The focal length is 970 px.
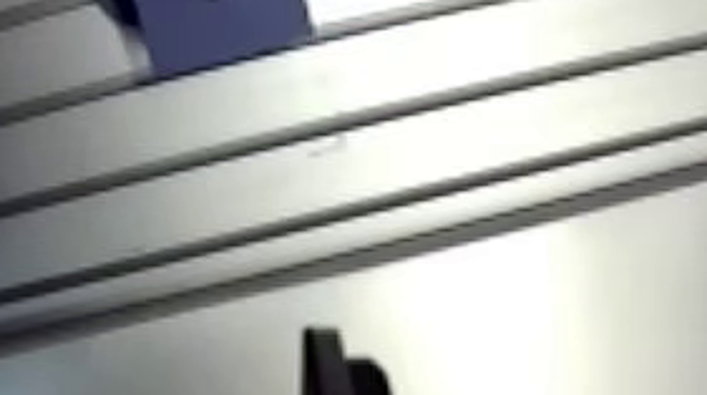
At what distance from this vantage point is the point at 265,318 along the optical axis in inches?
21.12

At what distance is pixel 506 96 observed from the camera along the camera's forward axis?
1.739 feet

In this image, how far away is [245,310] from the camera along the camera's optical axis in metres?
0.53

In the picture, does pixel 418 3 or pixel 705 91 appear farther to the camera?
pixel 705 91

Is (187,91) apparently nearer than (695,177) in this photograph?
Yes

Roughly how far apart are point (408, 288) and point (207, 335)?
0.12 metres

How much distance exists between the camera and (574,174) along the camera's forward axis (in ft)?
1.81

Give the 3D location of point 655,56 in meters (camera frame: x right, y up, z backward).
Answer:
(0.177, 0.082, -0.541)

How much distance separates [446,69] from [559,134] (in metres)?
0.08

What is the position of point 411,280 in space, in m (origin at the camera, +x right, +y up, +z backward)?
(0.033, -0.047, -0.544)

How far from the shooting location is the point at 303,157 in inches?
20.55

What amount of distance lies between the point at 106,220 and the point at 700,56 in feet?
1.16

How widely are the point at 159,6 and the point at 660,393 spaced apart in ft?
1.31

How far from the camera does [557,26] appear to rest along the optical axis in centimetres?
52.1

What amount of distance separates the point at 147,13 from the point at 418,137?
6.96 inches

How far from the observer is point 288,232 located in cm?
53.8

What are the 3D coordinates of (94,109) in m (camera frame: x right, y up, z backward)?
(-0.136, 0.047, -0.494)

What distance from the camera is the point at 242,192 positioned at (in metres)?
0.52

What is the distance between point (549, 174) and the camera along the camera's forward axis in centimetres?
55.1

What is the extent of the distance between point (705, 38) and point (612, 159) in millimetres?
93
